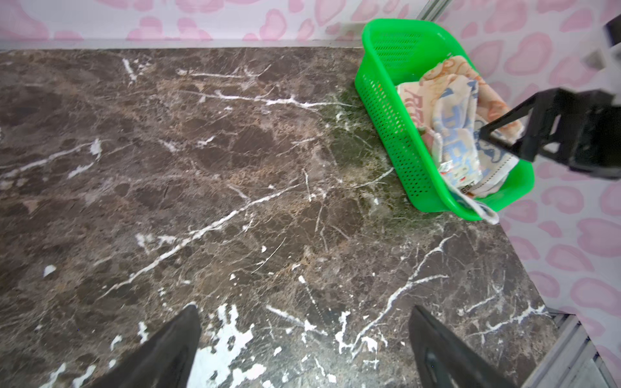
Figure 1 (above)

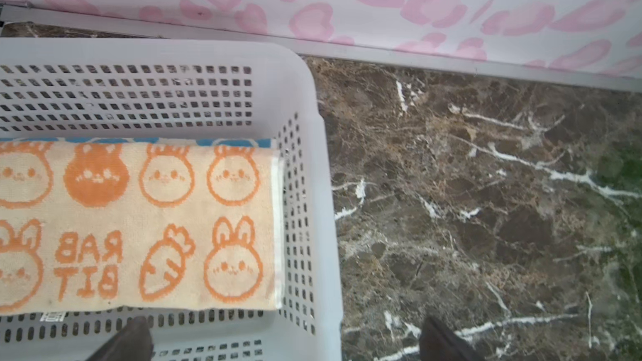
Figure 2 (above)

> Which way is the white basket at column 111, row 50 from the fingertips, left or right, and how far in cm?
13.1 to the left
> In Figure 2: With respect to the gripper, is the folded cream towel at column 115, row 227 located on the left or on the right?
left
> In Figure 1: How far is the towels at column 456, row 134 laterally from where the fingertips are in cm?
26.2 to the right
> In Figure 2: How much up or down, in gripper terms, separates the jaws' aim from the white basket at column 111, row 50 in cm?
7.1 up
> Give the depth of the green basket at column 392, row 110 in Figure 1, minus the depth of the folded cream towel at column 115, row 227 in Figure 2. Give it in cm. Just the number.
13.9
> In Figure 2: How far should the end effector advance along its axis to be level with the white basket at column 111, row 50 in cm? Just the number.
17.6
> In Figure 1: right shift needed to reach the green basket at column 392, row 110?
yep
